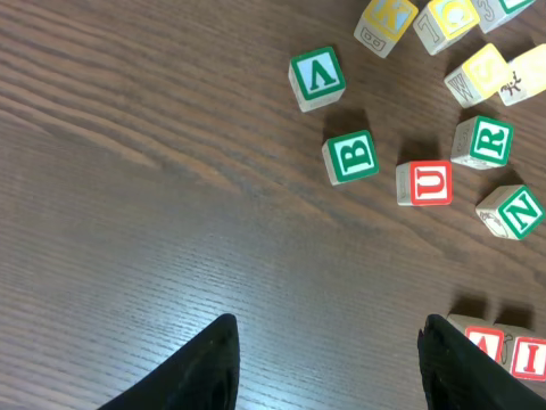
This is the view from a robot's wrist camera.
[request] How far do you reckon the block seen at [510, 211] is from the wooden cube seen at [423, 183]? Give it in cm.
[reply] 6.8
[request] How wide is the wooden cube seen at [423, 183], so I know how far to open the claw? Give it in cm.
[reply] 3.9
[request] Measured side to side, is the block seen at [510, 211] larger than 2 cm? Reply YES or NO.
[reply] YES
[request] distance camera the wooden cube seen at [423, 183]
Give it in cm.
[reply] 25.4
